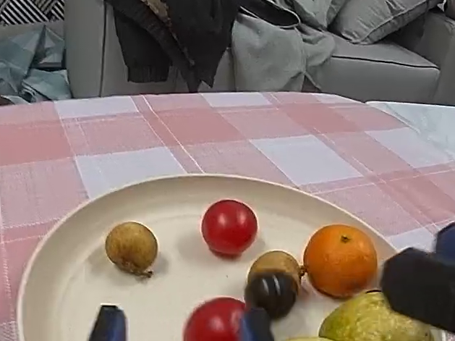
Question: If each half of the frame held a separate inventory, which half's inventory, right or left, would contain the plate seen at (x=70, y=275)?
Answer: Left.

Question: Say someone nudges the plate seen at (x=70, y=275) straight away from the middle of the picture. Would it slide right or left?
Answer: Left.

